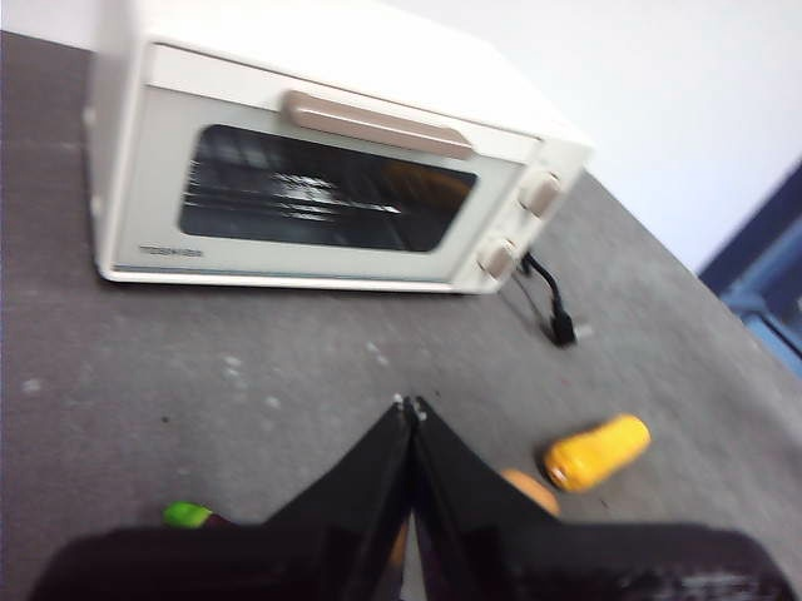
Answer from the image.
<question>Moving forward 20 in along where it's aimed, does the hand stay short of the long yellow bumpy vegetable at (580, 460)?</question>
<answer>No</answer>
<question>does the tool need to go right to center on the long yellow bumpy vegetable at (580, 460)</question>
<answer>Yes</answer>
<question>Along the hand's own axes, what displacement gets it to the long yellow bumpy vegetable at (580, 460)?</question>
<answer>Right by 5.3 in, down by 8.1 in, forward by 10.8 in</answer>
